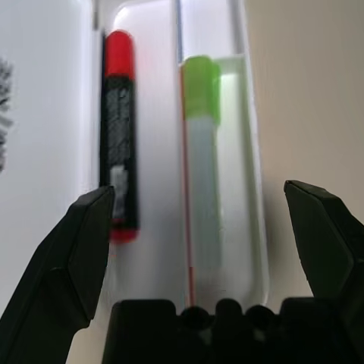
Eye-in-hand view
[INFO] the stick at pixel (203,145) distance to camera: 5.9 in.
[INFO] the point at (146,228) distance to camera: 6.5 in.
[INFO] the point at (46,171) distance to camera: 5.8 in.
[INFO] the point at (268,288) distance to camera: 5.9 in.
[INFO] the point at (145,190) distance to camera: 6.6 in.
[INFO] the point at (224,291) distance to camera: 6.0 in.
